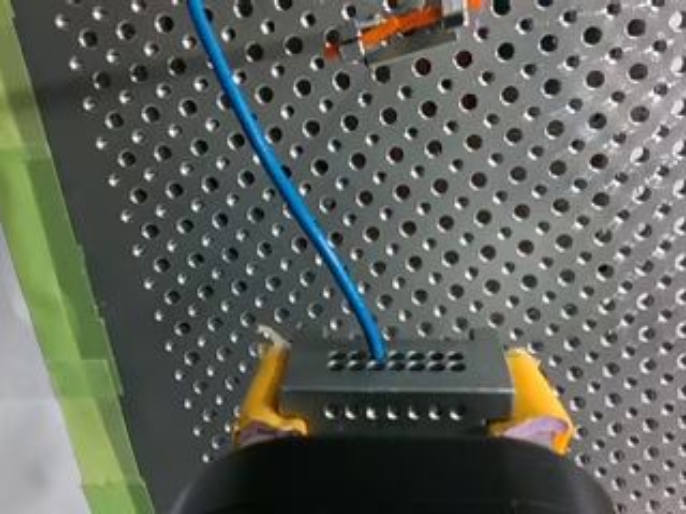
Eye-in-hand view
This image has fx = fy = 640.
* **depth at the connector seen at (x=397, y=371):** 11 centimetres
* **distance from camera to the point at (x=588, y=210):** 32 centimetres
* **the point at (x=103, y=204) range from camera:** 36 centimetres
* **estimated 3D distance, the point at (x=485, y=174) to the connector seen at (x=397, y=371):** 23 centimetres
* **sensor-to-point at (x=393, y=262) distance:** 34 centimetres
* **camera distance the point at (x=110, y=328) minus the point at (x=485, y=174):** 7 centimetres
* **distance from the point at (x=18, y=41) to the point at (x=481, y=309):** 27 centimetres
